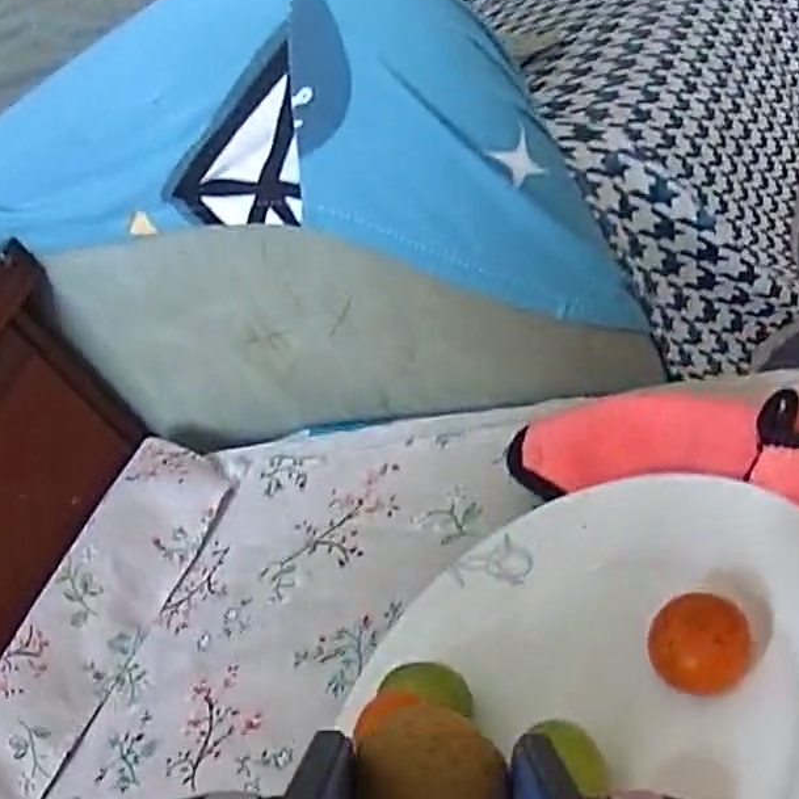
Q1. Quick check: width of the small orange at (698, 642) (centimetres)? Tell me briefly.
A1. The width of the small orange at (698, 642) is 3.2 centimetres.

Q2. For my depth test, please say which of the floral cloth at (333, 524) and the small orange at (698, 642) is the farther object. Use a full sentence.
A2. Between the floral cloth at (333, 524) and the small orange at (698, 642), the greater distance from the camera belongs to the floral cloth.

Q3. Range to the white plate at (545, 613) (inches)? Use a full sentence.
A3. The camera sees the white plate at (545, 613) at a depth of 13.6 inches.

